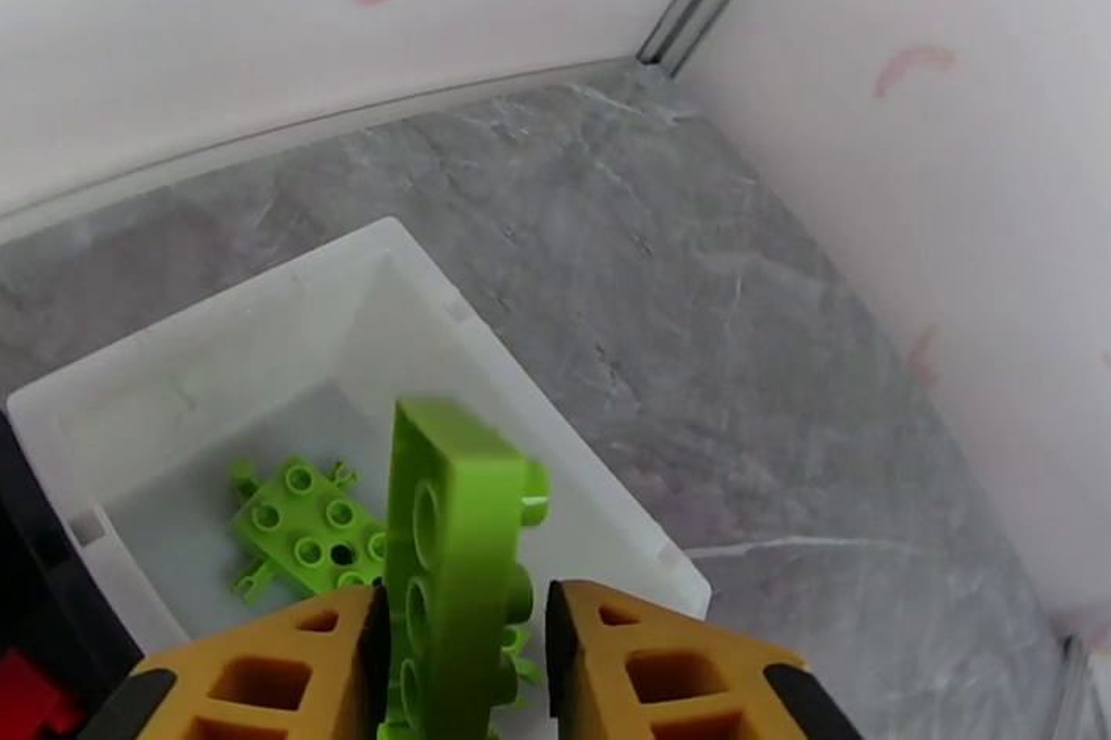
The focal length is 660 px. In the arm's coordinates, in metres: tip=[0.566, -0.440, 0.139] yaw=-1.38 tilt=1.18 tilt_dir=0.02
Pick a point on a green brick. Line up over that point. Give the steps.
Green brick: at (457, 521)
Going straight down, the gripper lands at: (486, 605)
Error right in the picture: about -0.016 m
Error up in the picture: about 0.004 m
Picture right, in the arm's axes = (cos(yaw), sin(yaw)) = (cos(-1.38), sin(-1.38)) = (0.190, -0.982)
Picture up, in the arm's axes = (-sin(yaw), cos(yaw)) = (0.982, 0.190)
Move = error right * picture right + error up * picture up = -0.016 * (0.190, -0.982) + 0.004 * (0.982, 0.190) = (0.001, 0.016) m
Goal = tip + move = (0.566, -0.440) + (0.001, 0.016) = (0.567, -0.424) m
Length of the move = sqrt(0.001^2 + 0.016^2) = 0.016 m
Lined up already (within 0.02 m)? 0.016 < 0.02, so yes
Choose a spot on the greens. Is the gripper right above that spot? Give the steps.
Greens: at (309, 531)
Going straight down, the gripper lands at: (486, 605)
Error right in the picture: about -0.013 m
Error up in the picture: about 0.038 m
Picture right, in the arm's axes = (cos(yaw), sin(yaw)) = (cos(-1.38), sin(-1.38)) = (0.190, -0.982)
Picture up, in the arm's axes = (-sin(yaw), cos(yaw)) = (0.982, 0.190)
Move = error right * picture right + error up * picture up = -0.013 * (0.190, -0.982) + 0.038 * (0.982, 0.190) = (0.035, 0.020) m
Goal = tip + move = (0.566, -0.440) + (0.035, 0.020) = (0.601, -0.420) m
Length of the move = sqrt(0.035^2 + 0.020^2) = 0.040 m
Lined up (within 0.02 m)? 0.040 >= 0.02, so no
